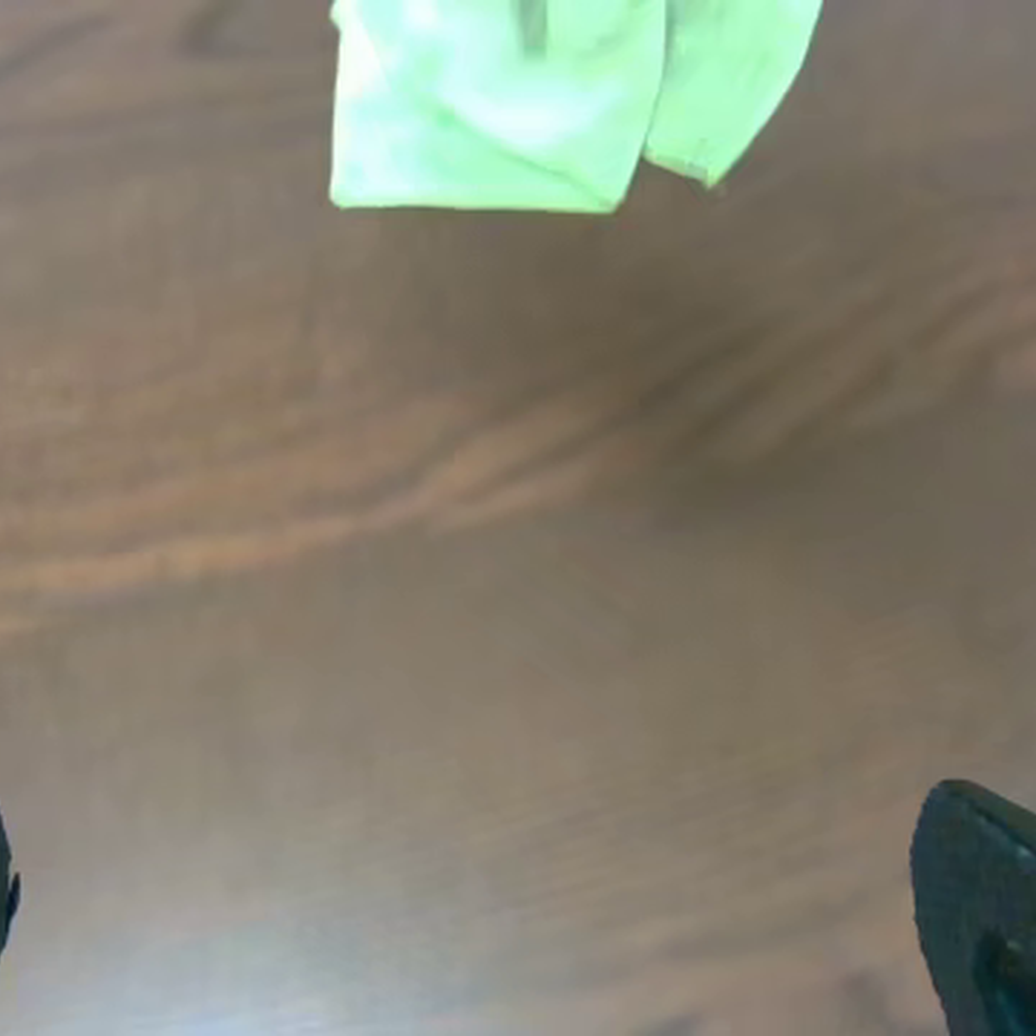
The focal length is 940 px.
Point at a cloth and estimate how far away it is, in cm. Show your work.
Location: (507, 99)
Endpoints: (338, 106), (778, 106)
Size in the image = 778 − 338 = 440 px
Physical size ≈ 18.9 cm
Distance = focal length × physical size ÷ size in the image = 940 × 18.9 ÷ 440 = 40.4 cm
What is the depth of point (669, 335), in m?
0.369
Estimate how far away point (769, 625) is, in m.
0.335
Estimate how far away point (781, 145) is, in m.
0.391
